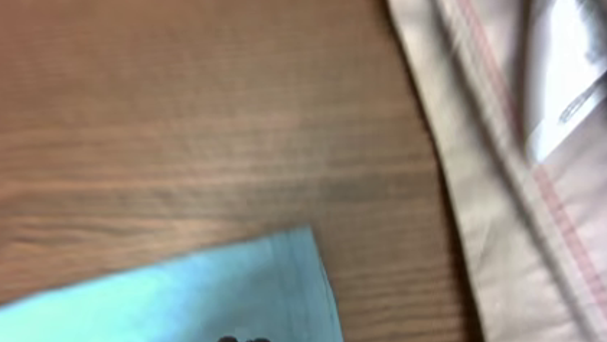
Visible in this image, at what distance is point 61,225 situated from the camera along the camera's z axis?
0.553ft

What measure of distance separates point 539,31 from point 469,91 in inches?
1.42

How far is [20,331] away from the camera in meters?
0.161

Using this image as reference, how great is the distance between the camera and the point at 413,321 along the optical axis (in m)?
0.175

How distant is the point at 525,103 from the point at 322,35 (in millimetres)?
81

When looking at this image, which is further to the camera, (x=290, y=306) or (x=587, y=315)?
(x=290, y=306)

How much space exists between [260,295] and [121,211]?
0.062 meters

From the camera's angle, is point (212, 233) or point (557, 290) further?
point (212, 233)

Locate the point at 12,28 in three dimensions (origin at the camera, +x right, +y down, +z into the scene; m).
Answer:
(-0.119, -0.059, 0.179)

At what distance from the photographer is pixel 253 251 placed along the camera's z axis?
0.174 m

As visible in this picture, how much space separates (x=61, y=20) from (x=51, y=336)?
0.411 feet

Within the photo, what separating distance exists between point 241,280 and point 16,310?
0.086 meters

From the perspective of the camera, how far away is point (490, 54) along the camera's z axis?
152 mm

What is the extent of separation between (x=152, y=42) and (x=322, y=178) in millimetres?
86

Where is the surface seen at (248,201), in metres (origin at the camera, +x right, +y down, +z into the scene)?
(-0.021, 0.012, 0.177)

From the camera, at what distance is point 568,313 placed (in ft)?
0.474

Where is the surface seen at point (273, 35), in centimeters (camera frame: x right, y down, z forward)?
(-1.3, -5.4, 18.8)

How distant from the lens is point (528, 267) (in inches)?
5.96

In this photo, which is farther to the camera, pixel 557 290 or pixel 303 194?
pixel 303 194

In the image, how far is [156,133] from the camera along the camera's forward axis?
0.583 feet

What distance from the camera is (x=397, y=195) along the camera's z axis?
0.182m
